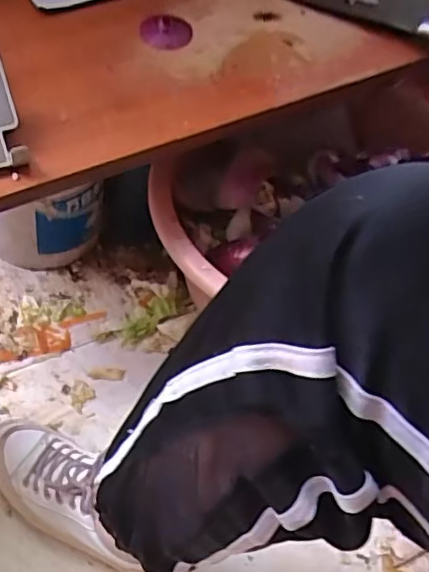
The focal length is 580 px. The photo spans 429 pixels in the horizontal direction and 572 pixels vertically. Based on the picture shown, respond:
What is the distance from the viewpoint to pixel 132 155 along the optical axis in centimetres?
54.7

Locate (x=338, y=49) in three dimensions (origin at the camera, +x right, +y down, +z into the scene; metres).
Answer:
(0.114, -0.222, 0.672)

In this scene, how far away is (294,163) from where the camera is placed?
2.584 ft

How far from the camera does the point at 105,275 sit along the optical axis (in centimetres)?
79.8

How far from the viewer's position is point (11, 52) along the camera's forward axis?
58.4 centimetres

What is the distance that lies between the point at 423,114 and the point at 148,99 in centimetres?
39.9

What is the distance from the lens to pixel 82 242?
792 mm

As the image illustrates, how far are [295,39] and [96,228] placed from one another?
32.0 cm

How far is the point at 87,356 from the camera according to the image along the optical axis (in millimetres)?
707

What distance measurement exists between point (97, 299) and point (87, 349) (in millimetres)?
83

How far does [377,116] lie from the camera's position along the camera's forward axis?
0.804 m

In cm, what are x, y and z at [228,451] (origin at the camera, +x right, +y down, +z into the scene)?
(0.7, 8.4, 28.5)

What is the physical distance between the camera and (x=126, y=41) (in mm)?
616

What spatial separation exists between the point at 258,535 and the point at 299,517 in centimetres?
4.7

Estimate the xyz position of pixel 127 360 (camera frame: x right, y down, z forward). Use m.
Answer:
(-0.111, 0.096, 0.714)

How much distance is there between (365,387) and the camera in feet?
0.782
